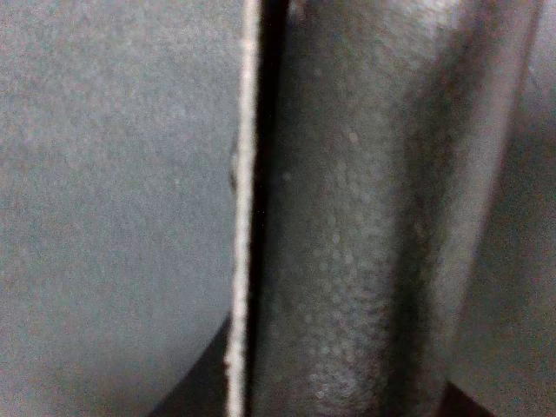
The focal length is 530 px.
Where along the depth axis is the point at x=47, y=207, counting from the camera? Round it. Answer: About 0.13 meters from the camera.
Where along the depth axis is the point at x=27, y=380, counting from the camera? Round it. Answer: About 0.14 meters from the camera.
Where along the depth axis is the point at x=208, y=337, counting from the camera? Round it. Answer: About 0.14 meters from the camera.
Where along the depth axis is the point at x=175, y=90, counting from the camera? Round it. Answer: About 0.12 meters from the camera.
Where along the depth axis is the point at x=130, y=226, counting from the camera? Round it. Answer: About 0.13 meters from the camera.
